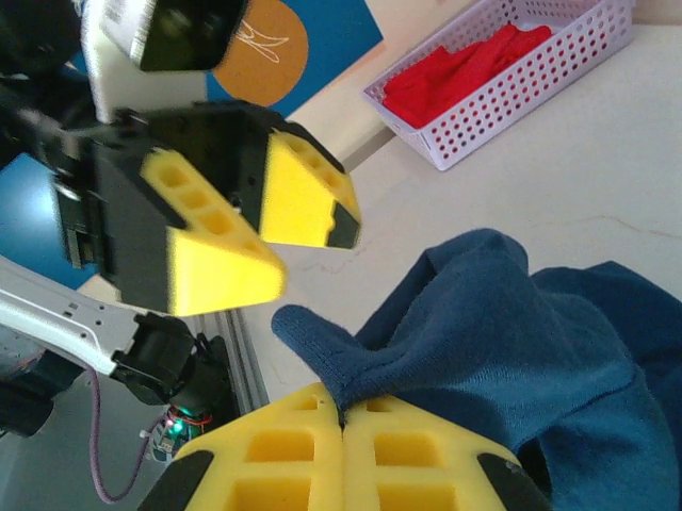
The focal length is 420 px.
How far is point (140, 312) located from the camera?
480 millimetres

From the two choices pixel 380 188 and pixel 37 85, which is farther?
pixel 380 188

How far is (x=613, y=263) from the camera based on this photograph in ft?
1.223

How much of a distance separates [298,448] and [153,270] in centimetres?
9.3

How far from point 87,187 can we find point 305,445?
0.139 meters

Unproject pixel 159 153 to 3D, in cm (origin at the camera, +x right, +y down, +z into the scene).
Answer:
(-6.3, -3.6, 14.7)

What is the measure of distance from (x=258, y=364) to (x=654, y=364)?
423 millimetres

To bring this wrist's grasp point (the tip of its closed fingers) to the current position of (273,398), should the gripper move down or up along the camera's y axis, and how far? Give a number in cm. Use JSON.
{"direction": "down", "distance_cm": 13.6}

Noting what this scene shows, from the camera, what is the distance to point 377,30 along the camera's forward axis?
70.4cm

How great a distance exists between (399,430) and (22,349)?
90.3 centimetres

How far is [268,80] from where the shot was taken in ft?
2.229

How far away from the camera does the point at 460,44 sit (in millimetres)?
730

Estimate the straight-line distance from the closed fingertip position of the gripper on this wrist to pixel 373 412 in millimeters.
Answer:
19

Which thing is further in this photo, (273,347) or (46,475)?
(46,475)

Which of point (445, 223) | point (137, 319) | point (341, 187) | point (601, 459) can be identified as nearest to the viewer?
point (601, 459)

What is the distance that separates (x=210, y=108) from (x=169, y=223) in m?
0.083

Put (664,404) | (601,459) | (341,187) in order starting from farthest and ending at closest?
(664,404), (341,187), (601,459)

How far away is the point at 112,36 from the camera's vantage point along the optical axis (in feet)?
0.497

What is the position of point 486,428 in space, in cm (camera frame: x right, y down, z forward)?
(3.7, 4.4, 10.5)

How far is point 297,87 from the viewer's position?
70.2 cm

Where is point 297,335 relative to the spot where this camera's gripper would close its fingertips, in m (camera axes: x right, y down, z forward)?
(-0.011, -0.016, 0.000)

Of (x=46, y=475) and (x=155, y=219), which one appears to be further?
(x=46, y=475)

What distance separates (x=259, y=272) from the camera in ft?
0.454

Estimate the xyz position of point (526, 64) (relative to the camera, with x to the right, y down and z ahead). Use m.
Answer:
(0.240, -0.244, 0.529)

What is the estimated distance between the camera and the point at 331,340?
93 mm

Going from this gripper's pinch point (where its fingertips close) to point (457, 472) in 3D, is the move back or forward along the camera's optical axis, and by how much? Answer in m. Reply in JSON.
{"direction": "back", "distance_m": 0.035}

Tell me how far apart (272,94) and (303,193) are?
561mm
